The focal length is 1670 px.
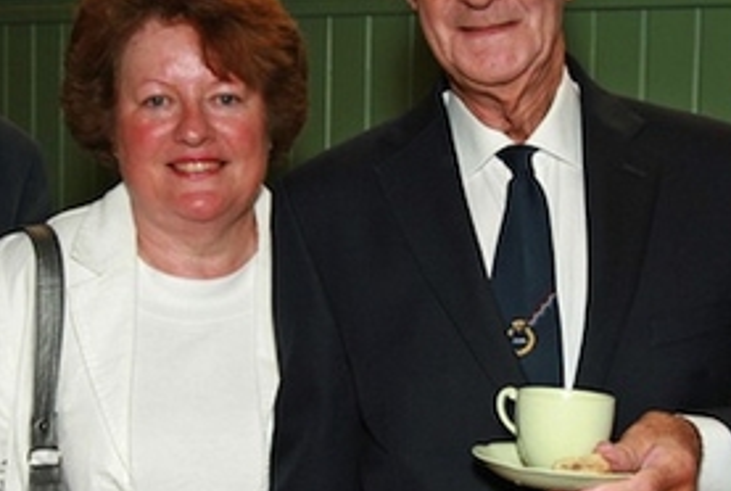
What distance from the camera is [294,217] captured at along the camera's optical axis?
89.3 inches

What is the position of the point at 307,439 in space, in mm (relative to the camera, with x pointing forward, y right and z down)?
(2158, -74, 250)

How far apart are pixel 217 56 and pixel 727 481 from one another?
2.87ft

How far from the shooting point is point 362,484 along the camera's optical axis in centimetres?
219

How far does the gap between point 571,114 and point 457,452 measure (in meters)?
0.50

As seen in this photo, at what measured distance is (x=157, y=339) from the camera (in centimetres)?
226

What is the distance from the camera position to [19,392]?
2.23 meters

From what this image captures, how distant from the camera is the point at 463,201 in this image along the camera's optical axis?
7.21ft

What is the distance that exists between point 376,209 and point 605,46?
6.18 ft

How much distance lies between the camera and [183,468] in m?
2.22

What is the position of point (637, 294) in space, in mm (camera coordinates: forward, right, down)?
(2144, 352, 63)

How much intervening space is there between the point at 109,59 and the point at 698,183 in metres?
0.82

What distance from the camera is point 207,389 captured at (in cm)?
225

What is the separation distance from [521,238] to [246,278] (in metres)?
0.40

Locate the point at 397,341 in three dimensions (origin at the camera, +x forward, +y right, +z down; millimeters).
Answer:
(2166, 41, 125)

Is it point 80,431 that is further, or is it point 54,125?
point 54,125

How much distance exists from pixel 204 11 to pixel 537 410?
748 millimetres

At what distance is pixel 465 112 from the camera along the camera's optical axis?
229 centimetres

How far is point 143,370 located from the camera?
2.24 m

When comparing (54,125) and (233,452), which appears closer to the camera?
(233,452)
